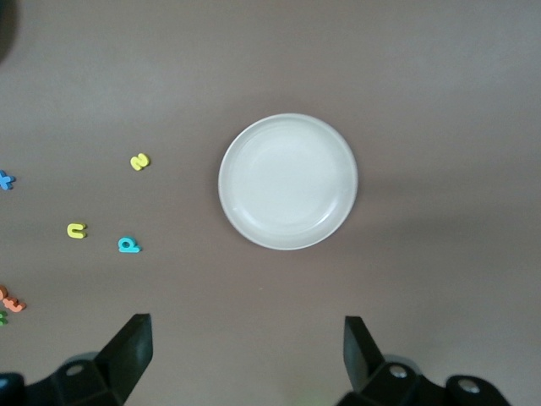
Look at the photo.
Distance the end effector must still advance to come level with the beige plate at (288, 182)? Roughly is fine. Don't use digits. thirty-three centimetres
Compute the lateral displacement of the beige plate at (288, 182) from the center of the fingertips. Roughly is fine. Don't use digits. right by four centimetres
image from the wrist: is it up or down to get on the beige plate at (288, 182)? up
